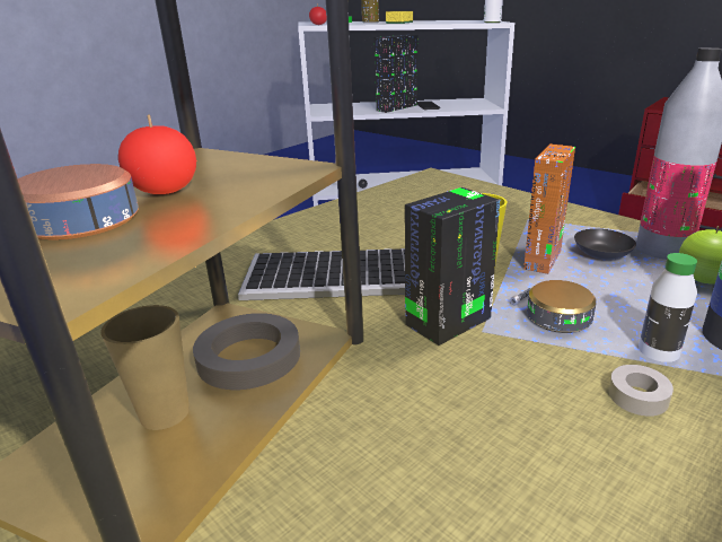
Taking depth into account, what's the distance between the bowl @ (605, 243) and the keyboard @ (320, 274)? Use inches. A rough figure will do. Answer in JSON. Answer: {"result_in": 19}
Which is nearer to us in this shot, the can @ (78, 200) or the bowl @ (605, 243)? Answer in JSON. Answer: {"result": "can"}
Any idea how far the can @ (78, 200) is from the box @ (449, 262)? Use inches. A rough figure will do. Answer in JSON. Answer: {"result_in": 14}
Now determine: the box @ (449, 262) or the keyboard @ (320, 274), which is farther from the camera? Answer in JSON. Answer: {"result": "keyboard"}
What's the z-distance of pixel (460, 195) from the camera? Use inches. A rough figure will do. Answer in JSON. Answer: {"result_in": 25}
